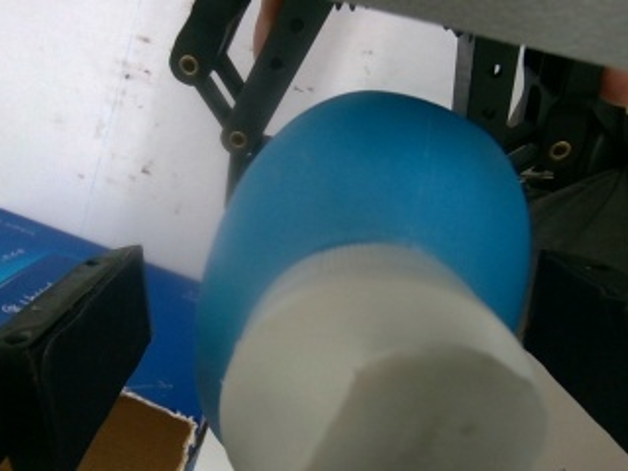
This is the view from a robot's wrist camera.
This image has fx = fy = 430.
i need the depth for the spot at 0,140 0.350m.
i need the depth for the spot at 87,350 0.085m.
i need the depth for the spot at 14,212 0.366m.
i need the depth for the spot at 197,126 0.345m.
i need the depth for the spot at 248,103 0.093m.
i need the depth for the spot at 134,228 0.368m.
